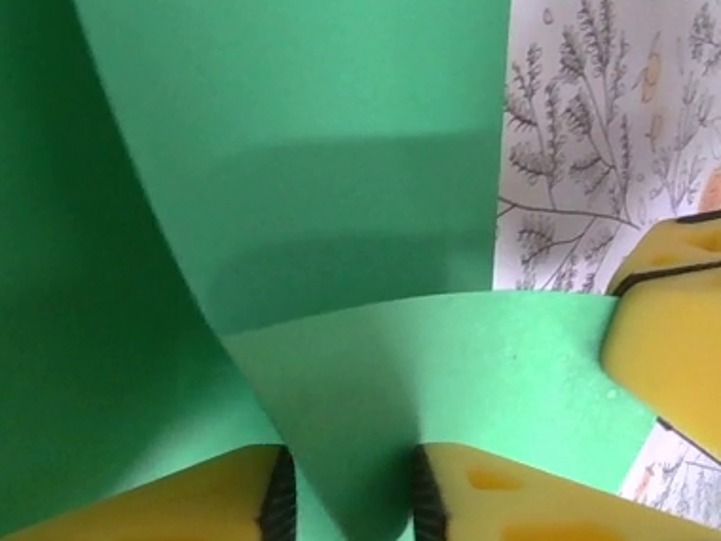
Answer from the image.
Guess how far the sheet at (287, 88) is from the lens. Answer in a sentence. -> Looking through the camera, the sheet at (287, 88) is about 93 millimeters away.
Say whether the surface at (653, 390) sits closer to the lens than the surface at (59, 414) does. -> No.
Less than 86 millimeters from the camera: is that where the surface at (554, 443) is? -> No.
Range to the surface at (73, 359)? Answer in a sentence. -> The surface at (73, 359) appears at a camera distance of 85 millimeters.
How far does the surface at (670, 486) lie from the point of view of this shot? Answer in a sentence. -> The surface at (670, 486) appears at a camera distance of 359 millimeters.
